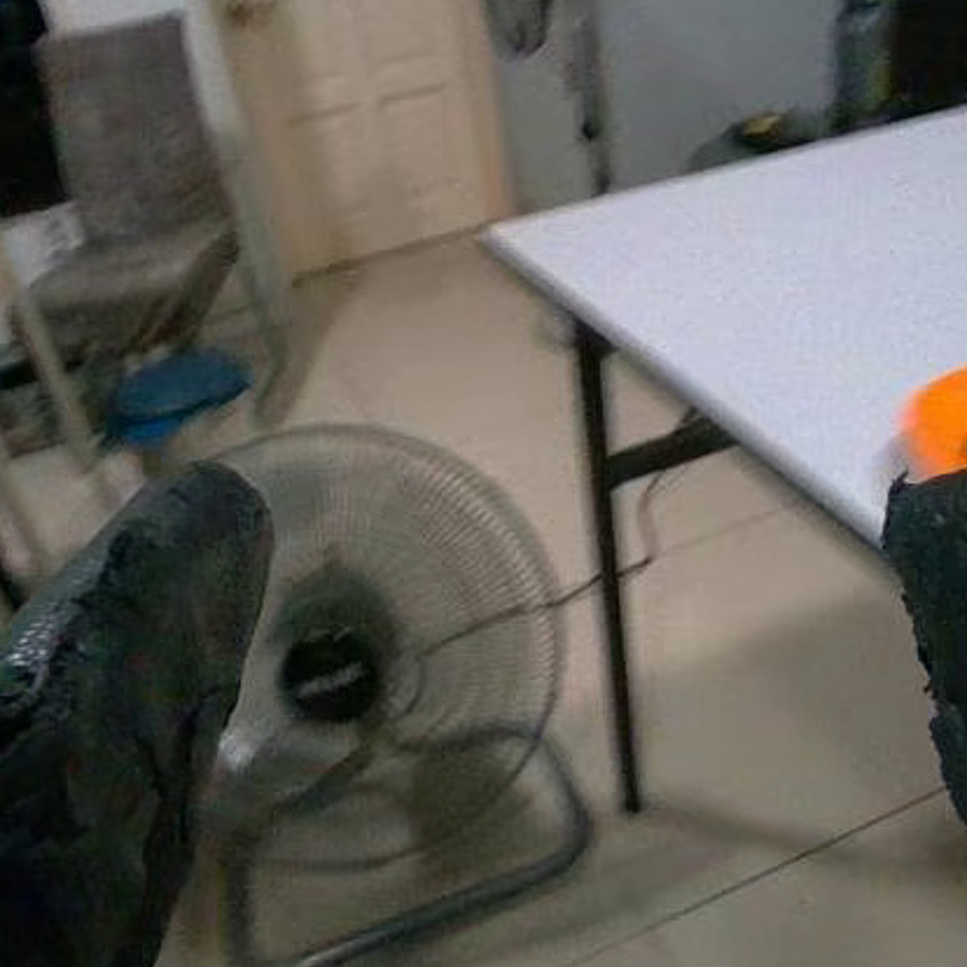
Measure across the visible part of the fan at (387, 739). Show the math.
Physical span: about 51.1 cm
Edges: (346, 428), (413, 933)
Apparent span = sqrt((413 - 346)^2 + (933 - 428)^2) = 509 px
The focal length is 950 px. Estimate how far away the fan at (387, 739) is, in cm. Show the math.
Distance = focal length * physical span / apparent span = 950 * 51.1 / 509 = 95.4 cm
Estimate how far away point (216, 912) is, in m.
1.020
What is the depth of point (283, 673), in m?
0.839
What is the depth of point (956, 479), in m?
0.088
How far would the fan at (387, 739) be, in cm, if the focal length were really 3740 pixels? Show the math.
Distance = focal length * physical span / apparent span = 3740 * 51.1 / 509 = 375.5 cm
